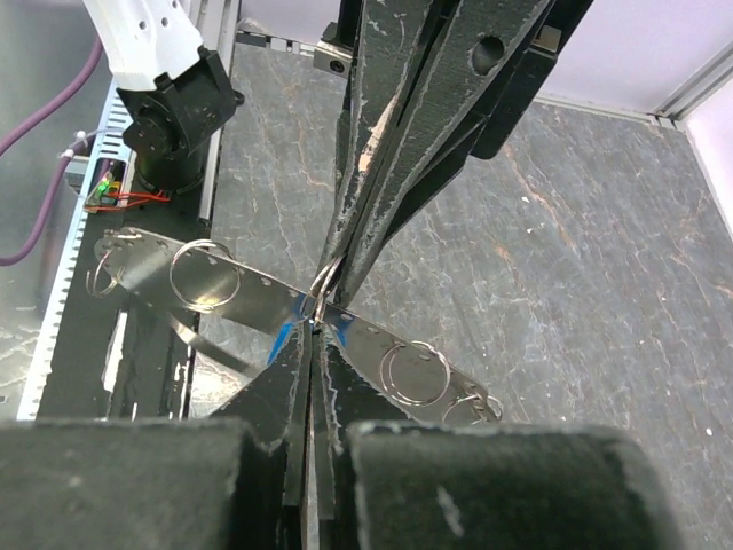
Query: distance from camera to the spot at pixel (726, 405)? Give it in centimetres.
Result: 59.8 centimetres.
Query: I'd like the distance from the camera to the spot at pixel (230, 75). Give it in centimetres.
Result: 59.8 centimetres.
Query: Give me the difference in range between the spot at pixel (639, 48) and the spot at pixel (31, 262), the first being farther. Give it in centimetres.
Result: 35.7 centimetres.
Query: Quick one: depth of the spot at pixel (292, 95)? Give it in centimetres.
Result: 61.0 centimetres.
